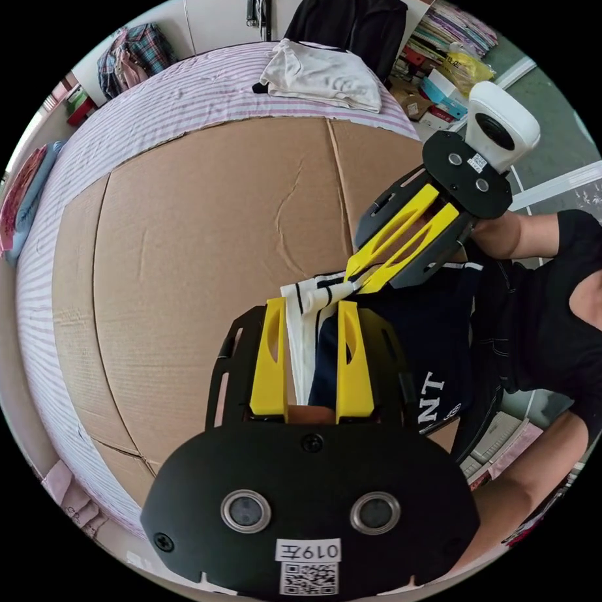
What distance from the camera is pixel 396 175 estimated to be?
262 millimetres

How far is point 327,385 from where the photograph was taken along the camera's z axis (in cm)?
28.5

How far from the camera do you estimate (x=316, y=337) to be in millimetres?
286

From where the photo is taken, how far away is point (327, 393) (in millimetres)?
284

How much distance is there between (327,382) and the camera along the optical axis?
0.285 metres

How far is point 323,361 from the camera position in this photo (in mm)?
285

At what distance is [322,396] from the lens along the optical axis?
11.17 inches

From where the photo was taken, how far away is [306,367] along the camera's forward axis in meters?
0.285

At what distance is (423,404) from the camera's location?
0.246m
